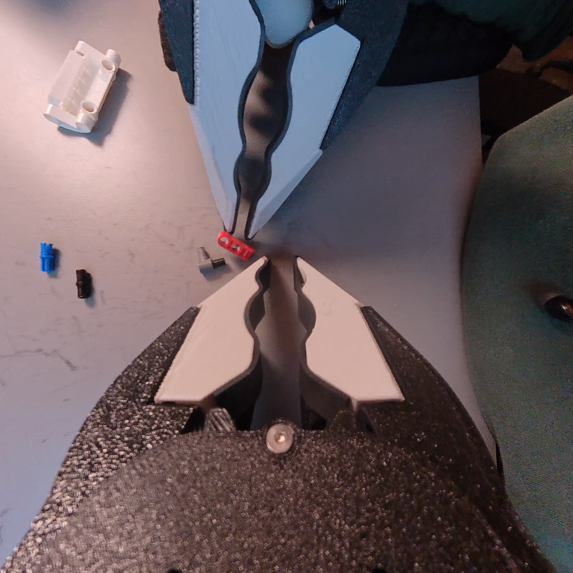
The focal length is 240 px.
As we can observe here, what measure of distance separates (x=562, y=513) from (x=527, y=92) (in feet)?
1.476

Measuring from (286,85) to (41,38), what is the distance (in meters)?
0.183

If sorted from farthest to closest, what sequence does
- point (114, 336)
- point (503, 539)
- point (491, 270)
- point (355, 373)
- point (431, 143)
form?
1. point (431, 143)
2. point (491, 270)
3. point (114, 336)
4. point (355, 373)
5. point (503, 539)

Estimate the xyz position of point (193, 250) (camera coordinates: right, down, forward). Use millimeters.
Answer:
(-58, -23, 150)

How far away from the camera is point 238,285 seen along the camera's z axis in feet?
0.362

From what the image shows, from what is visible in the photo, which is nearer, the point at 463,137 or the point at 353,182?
the point at 353,182

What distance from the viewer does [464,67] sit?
206 mm

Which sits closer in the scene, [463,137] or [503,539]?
[503,539]

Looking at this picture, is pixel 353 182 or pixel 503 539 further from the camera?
pixel 353 182

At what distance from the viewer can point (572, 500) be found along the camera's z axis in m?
0.120

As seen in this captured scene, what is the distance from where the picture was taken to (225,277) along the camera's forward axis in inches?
5.94

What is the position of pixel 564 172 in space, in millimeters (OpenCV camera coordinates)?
(165, -68, 143)

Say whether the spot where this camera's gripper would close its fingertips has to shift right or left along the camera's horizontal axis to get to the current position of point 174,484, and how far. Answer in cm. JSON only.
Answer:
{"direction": "left", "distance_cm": 2.1}

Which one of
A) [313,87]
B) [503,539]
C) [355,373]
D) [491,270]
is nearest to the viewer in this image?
[503,539]

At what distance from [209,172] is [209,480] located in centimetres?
12.6

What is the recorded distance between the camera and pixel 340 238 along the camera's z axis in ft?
0.554

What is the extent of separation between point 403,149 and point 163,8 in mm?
173

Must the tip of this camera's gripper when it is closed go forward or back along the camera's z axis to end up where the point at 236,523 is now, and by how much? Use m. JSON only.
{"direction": "back", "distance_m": 0.112}

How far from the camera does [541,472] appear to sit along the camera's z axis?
0.433 feet

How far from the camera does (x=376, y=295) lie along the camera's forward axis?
0.166 meters

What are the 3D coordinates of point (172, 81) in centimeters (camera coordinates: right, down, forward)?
(-7.9, -14.2, 16.7)

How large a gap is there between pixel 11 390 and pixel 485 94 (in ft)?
1.699

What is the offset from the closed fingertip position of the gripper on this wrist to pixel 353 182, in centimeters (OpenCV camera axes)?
(5.0, -6.3, 2.6)

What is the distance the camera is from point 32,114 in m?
0.147

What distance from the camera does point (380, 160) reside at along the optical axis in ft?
0.609

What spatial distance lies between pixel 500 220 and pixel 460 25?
0.168 m

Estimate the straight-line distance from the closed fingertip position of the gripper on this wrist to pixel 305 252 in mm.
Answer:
19
